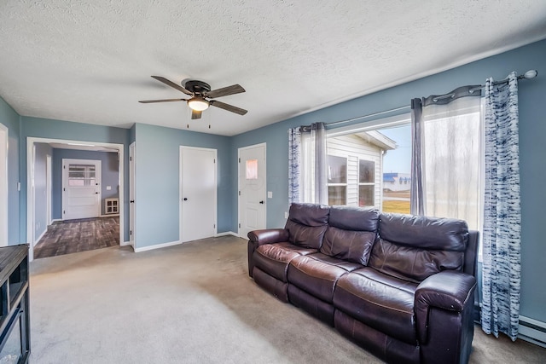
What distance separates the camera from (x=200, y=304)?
8.25 feet

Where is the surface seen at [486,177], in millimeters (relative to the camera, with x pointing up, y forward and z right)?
(37, 2020, 1835)

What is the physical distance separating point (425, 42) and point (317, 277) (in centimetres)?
219

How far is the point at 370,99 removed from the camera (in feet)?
9.81

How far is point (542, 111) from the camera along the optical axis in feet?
6.11

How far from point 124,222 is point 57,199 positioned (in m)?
4.57

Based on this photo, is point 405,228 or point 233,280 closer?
point 405,228

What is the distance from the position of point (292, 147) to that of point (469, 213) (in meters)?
2.42

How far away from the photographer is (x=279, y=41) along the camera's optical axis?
74.6 inches

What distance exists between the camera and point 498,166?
6.36 feet

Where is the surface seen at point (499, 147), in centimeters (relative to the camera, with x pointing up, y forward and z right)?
(28, 195, 188)

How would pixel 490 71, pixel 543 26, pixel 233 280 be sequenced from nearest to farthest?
pixel 543 26, pixel 490 71, pixel 233 280

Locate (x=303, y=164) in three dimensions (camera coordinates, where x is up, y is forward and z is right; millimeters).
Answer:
(290, 3803, 490)

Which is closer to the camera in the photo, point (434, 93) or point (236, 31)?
point (236, 31)

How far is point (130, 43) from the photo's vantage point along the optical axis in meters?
1.87

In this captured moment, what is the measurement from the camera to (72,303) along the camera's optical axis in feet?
8.30

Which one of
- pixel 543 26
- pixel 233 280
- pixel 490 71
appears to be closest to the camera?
pixel 543 26

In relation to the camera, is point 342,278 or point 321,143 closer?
point 342,278

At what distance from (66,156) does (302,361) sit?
9.22 metres

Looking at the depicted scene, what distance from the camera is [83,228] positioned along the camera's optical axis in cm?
628

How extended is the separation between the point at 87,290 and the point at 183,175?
2.64m

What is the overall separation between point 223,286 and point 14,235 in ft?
11.1

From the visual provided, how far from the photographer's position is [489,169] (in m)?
2.00
